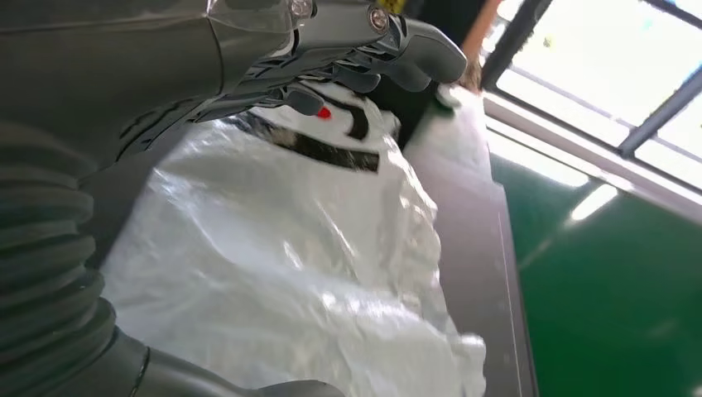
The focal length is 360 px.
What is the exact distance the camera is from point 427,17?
0.291 meters
